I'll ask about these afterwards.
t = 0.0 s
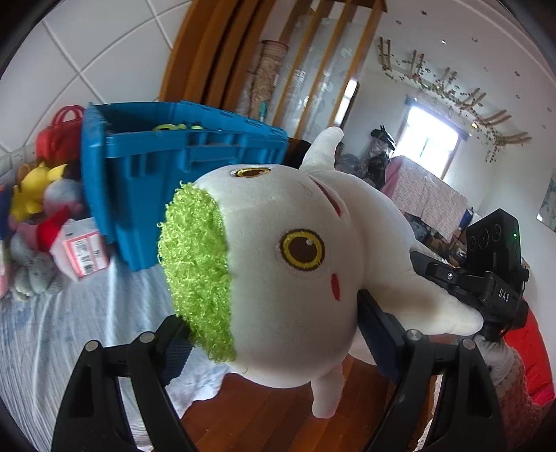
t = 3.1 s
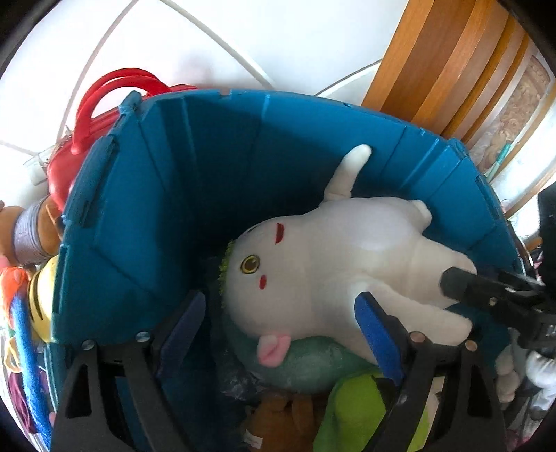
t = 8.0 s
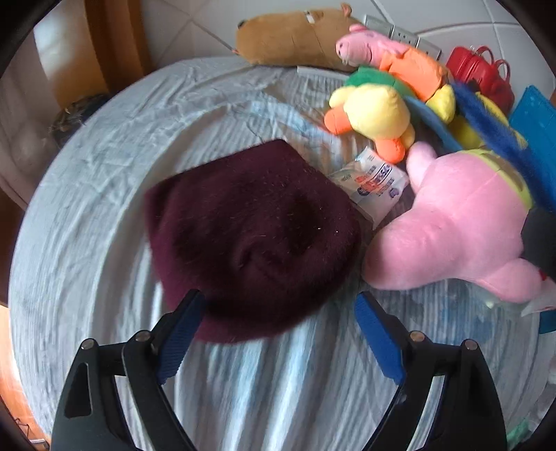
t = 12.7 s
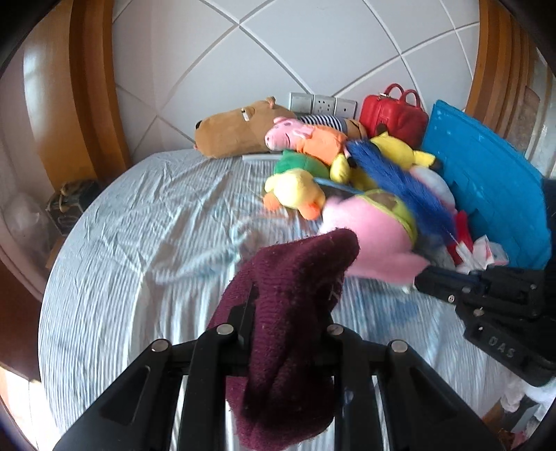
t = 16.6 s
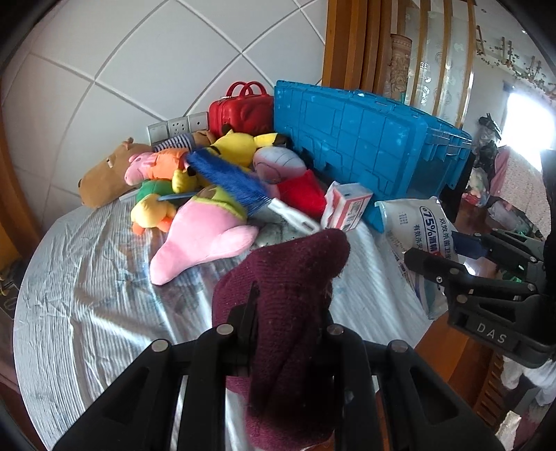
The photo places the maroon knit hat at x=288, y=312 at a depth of 0.081 m.
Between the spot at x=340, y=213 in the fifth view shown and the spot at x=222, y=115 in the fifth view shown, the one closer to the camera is the spot at x=340, y=213 in the fifth view shown.
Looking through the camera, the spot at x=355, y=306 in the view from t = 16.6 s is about 0.340 m away.
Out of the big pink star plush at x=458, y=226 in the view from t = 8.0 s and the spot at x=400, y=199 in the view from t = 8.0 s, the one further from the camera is the spot at x=400, y=199 in the view from t = 8.0 s.
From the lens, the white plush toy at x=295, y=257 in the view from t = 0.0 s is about 0.088 m away.
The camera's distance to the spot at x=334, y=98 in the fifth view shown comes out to 0.419 m.
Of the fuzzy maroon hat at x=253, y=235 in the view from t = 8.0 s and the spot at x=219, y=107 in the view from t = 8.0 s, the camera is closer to the fuzzy maroon hat at x=253, y=235 in the view from t = 8.0 s.
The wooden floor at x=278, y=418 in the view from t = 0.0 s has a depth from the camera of 0.704 m.
